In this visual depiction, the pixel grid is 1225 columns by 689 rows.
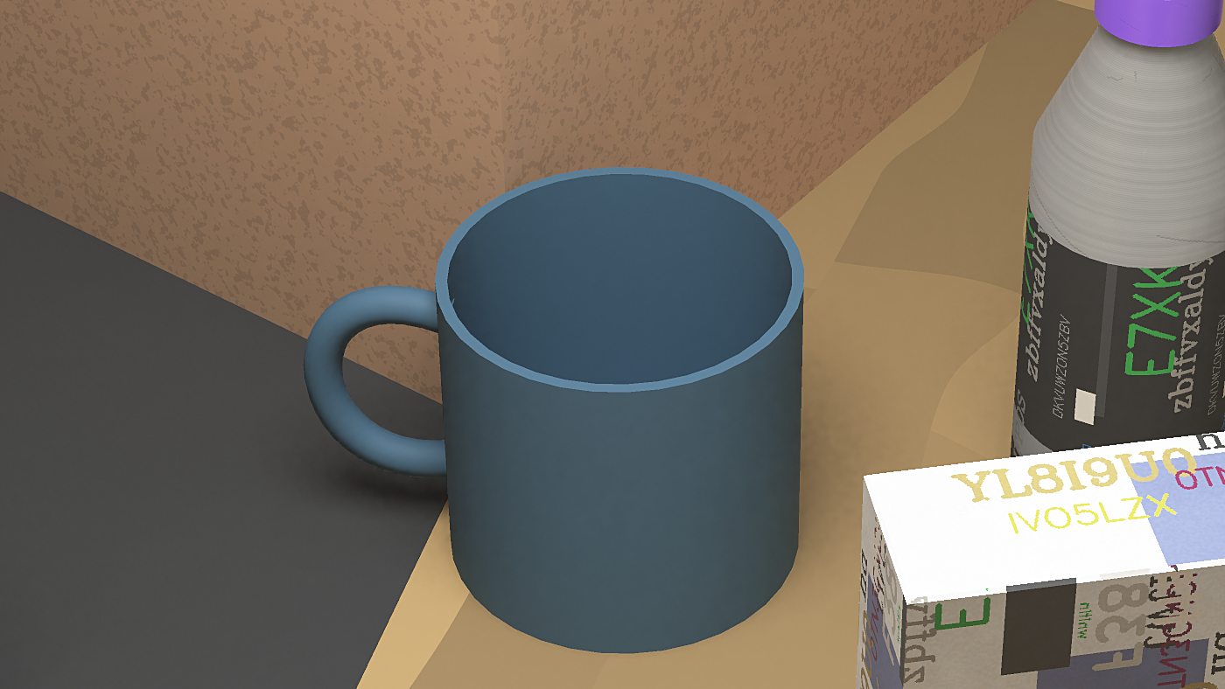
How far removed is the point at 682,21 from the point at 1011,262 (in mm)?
134

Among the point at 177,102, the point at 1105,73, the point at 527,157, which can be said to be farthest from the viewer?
the point at 177,102

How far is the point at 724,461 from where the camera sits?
87.0 cm

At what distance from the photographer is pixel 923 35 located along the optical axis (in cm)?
107.5

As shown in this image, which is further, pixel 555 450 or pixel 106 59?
pixel 106 59

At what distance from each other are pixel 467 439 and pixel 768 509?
78 mm

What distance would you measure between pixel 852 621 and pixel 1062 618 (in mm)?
242

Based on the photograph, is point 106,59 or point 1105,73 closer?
point 1105,73

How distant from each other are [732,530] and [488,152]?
0.116 m

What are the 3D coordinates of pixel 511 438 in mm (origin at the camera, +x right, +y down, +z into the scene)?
(-25, 23, 867)

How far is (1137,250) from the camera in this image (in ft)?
2.798

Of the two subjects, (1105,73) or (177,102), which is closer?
(1105,73)

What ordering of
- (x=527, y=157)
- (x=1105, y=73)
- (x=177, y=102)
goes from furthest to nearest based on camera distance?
(x=177, y=102) → (x=527, y=157) → (x=1105, y=73)

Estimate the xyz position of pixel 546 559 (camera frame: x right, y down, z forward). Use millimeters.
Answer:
(-16, 53, 886)

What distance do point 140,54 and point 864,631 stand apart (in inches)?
14.00

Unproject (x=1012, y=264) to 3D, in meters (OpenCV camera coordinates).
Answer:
(0.115, -0.023, 1.024)

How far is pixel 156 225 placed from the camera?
1.019m

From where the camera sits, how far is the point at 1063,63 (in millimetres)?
1103

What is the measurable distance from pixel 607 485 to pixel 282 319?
17.2 cm

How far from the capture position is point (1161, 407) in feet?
2.899

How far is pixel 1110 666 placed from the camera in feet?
2.225

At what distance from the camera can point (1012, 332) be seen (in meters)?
0.999

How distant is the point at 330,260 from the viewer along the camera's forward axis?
97.6cm
